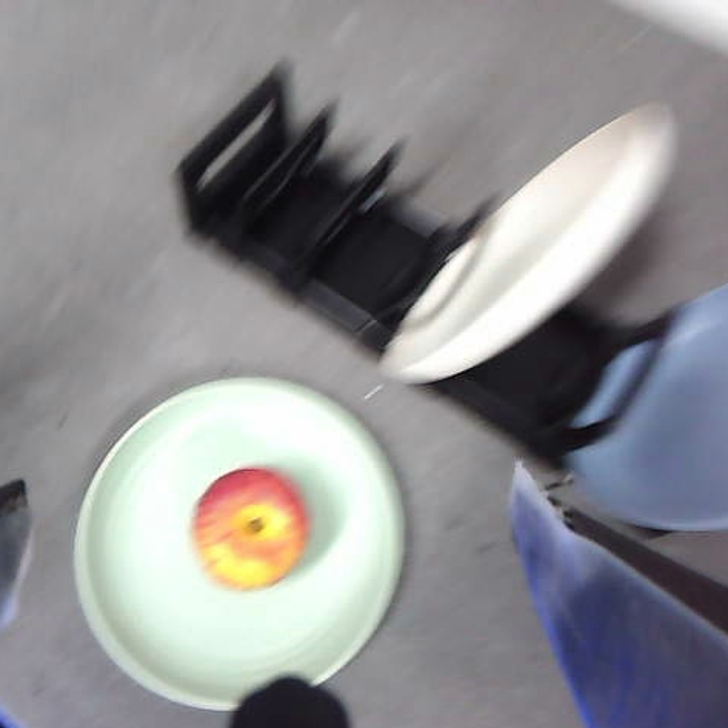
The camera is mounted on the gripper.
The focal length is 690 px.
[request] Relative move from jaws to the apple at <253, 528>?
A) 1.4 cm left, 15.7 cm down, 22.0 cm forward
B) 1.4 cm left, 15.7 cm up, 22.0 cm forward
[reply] A
